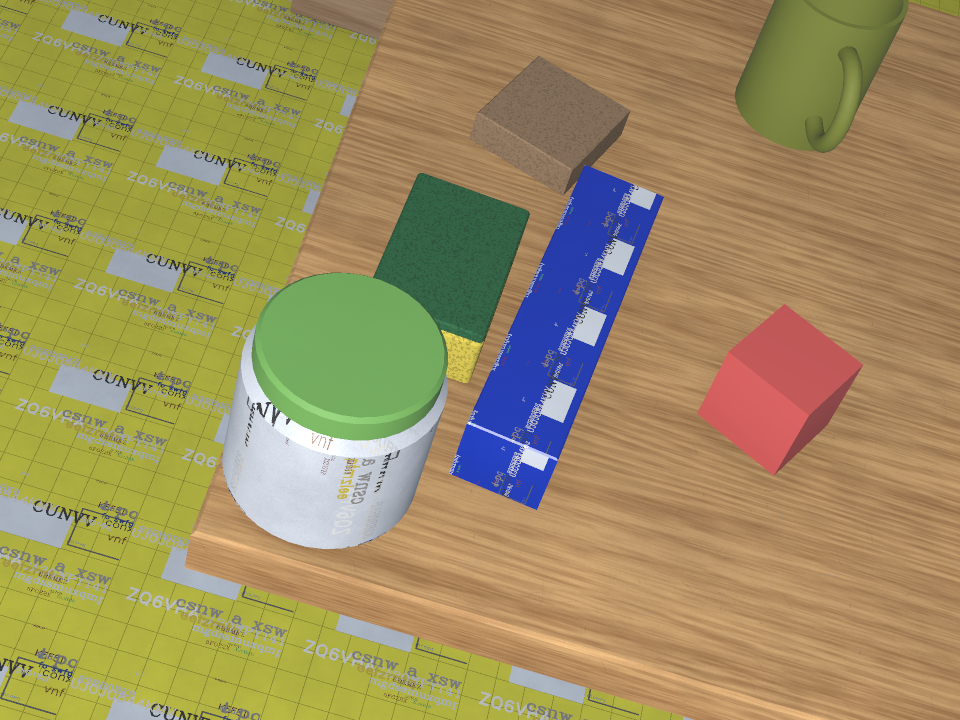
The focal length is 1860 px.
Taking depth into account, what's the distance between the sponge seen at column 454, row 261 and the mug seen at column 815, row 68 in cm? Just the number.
25.7
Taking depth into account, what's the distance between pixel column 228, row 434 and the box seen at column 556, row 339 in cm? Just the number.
16.4
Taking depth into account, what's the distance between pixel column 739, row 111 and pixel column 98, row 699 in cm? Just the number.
97.7
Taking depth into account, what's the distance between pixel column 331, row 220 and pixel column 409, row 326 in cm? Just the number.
17.6
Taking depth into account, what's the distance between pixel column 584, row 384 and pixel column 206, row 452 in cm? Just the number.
116.3
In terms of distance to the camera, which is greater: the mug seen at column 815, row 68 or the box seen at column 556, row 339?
mug
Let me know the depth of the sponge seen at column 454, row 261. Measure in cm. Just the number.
89.4
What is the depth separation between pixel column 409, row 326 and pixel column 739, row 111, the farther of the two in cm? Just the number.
28.6
